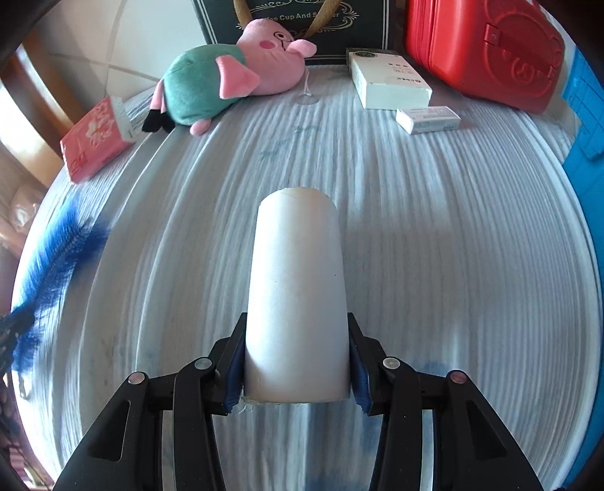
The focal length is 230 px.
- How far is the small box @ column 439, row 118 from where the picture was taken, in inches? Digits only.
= 6.7
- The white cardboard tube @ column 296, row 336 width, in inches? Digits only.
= 1.6
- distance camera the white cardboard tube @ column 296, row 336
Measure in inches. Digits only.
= 3.2
